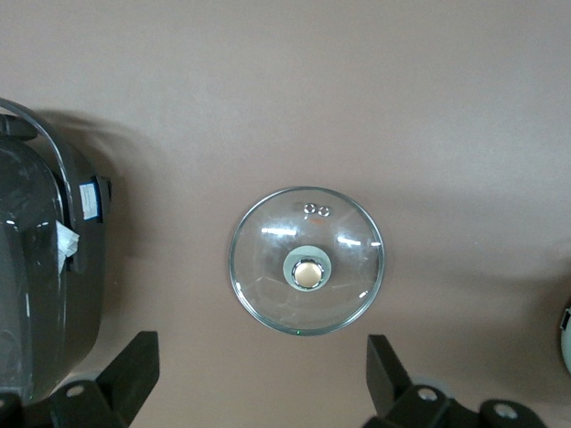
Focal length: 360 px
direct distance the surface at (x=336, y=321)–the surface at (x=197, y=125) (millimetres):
372
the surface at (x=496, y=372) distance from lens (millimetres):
581
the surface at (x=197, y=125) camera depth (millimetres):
522
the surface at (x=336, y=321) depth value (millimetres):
568
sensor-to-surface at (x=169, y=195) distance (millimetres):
538
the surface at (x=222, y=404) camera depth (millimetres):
593
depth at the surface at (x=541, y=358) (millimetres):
578
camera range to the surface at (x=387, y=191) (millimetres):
536
